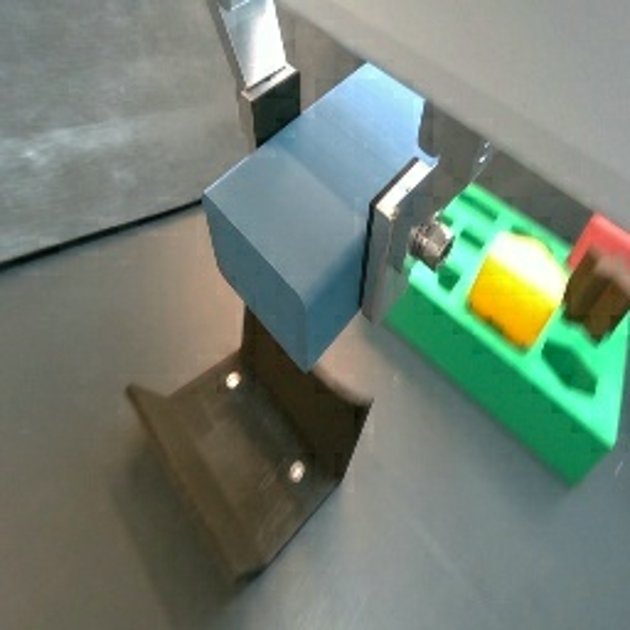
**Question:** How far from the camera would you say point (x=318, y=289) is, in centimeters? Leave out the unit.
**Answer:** 11.3

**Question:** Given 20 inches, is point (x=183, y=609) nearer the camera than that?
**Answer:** yes

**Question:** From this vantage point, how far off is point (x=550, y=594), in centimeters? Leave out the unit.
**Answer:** 27.3

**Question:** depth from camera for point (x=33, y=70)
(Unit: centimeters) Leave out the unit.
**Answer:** 35.4

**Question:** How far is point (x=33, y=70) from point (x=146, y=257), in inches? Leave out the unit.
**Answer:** 6.4

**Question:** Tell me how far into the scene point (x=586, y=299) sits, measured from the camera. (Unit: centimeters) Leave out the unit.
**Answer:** 36.5

